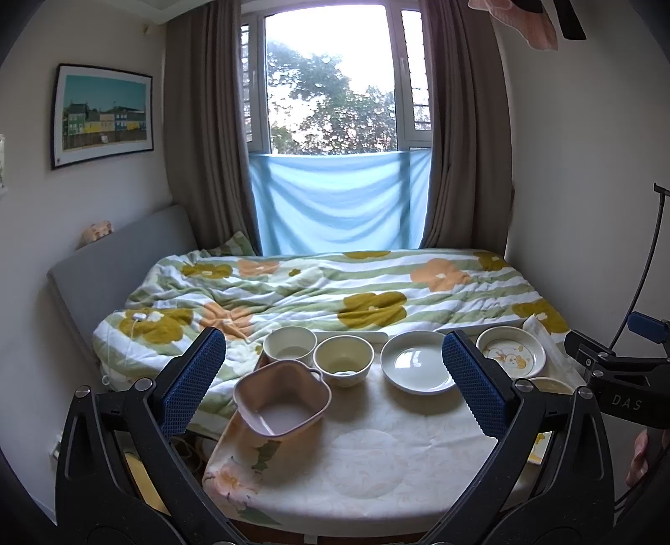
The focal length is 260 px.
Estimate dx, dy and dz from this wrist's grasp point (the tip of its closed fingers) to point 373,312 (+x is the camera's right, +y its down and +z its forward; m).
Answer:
(0.154, 0.181, 0.894)

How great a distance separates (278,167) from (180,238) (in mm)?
832

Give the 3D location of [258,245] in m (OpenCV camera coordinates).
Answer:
(-0.571, -0.094, 1.856)

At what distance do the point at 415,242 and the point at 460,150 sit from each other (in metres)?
0.750

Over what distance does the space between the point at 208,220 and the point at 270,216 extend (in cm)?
46.8

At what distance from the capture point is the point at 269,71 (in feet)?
4.922

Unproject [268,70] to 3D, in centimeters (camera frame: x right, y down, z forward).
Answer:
(-49.7, -139.3, 149.7)

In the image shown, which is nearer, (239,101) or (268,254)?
(239,101)

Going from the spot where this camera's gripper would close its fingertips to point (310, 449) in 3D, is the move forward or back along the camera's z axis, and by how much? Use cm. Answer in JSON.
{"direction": "forward", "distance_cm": 21.9}

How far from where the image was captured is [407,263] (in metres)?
1.382

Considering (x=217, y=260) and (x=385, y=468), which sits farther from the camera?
(x=217, y=260)

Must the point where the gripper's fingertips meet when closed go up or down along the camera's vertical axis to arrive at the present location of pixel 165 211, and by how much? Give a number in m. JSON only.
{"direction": "up", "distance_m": 0.335}

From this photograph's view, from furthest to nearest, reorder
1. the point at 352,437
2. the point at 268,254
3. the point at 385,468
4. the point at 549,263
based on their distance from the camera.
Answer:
1. the point at 268,254
2. the point at 549,263
3. the point at 352,437
4. the point at 385,468

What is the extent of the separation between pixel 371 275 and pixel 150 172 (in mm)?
1534

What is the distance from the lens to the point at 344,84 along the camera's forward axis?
5.078 ft

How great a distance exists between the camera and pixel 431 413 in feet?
1.301

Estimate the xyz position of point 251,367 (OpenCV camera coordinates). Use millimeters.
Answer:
(-289, 373, 798)

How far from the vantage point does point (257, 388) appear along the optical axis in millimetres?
443

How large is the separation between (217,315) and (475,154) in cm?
179.6

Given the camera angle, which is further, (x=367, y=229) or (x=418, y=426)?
(x=367, y=229)

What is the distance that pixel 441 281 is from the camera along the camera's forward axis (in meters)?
1.195

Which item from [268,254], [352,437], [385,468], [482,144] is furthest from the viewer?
[268,254]

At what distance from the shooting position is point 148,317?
2.676ft

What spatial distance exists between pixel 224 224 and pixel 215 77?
3.504 ft

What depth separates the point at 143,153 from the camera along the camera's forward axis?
3.932 feet

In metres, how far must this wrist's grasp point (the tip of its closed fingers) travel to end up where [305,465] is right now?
0.360

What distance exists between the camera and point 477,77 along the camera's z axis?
1.300 metres
